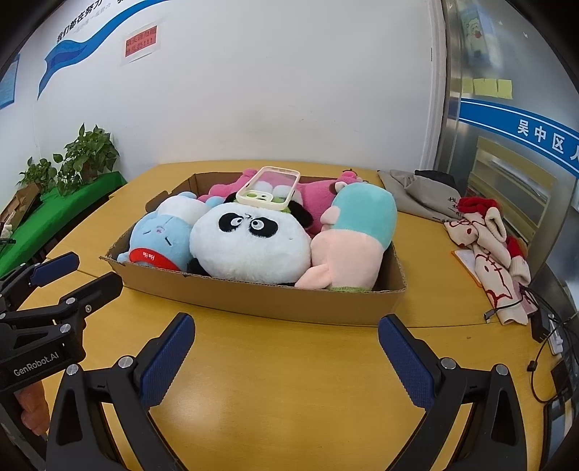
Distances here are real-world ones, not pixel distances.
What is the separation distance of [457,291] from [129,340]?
56.5 centimetres

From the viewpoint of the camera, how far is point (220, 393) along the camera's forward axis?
20.3cm

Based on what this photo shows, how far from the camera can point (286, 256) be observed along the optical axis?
9.85 inches

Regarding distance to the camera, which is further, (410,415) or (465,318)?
(465,318)

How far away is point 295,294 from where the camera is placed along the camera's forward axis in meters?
0.240

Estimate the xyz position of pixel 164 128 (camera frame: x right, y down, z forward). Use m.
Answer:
(-0.601, -0.590, 0.852)

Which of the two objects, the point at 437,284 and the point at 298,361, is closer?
the point at 298,361

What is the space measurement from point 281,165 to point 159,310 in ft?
2.440

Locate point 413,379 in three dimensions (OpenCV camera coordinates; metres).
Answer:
(0.050, 0.051, 0.067)

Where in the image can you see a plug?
(546, 326)

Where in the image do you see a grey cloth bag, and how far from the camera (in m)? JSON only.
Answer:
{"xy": [419, 192], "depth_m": 0.574}

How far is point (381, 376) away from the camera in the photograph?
0.754 ft

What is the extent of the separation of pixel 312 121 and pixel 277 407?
928 millimetres

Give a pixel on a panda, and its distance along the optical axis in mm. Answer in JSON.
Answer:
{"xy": [249, 242], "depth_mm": 243}

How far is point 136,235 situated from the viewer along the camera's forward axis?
0.901 ft

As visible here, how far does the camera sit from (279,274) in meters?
0.249

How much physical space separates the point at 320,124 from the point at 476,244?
0.720 m

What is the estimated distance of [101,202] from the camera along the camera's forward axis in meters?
0.935

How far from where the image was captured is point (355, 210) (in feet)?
0.885

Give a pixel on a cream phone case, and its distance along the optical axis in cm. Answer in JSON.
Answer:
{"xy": [269, 192], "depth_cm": 33.7}

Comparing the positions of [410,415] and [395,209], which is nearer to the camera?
[410,415]

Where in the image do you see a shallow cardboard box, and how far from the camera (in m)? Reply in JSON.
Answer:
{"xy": [260, 295], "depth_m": 0.249}
